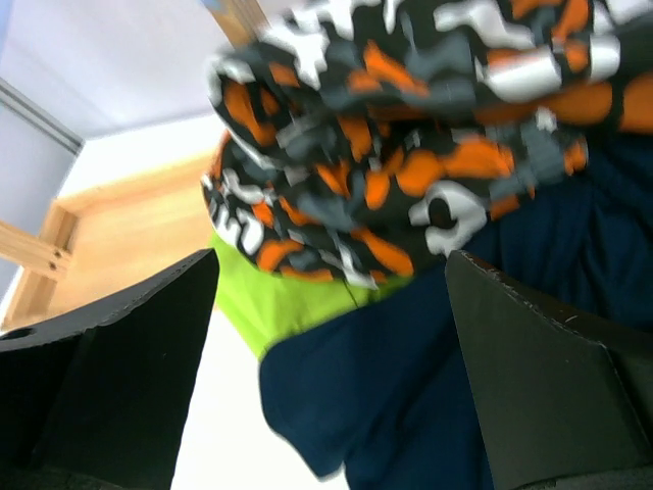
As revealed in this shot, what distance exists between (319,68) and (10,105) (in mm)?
826

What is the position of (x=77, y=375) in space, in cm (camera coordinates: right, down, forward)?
(-4.5, 2.2, 6.9)

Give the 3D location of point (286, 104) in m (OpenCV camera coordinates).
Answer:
(-0.022, -0.087, 0.228)

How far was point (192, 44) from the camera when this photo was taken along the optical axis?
0.558 meters

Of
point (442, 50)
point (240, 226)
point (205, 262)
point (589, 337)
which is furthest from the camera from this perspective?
point (240, 226)

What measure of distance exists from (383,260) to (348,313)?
0.048 m

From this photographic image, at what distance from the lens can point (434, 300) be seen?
221 mm

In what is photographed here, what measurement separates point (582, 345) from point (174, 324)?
96mm

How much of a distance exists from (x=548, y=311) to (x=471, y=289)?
39 mm

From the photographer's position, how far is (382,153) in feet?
0.745

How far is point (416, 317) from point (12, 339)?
0.196 meters

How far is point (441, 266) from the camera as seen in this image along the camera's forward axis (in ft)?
0.750

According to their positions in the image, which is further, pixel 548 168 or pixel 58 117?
pixel 58 117

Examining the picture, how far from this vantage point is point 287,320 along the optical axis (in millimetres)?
288

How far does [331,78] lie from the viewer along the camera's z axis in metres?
0.181

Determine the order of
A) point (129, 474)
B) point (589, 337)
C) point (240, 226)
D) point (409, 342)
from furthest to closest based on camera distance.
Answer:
point (240, 226), point (409, 342), point (129, 474), point (589, 337)

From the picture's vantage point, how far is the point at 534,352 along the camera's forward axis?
0.082m

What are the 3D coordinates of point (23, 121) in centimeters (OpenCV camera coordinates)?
(-62.6, -27.1, 79.1)

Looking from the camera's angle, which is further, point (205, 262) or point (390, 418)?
point (390, 418)

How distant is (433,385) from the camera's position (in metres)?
0.224

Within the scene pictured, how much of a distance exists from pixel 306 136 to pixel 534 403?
19.2 centimetres

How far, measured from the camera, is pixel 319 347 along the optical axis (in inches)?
10.33

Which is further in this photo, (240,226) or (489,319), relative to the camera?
(240,226)
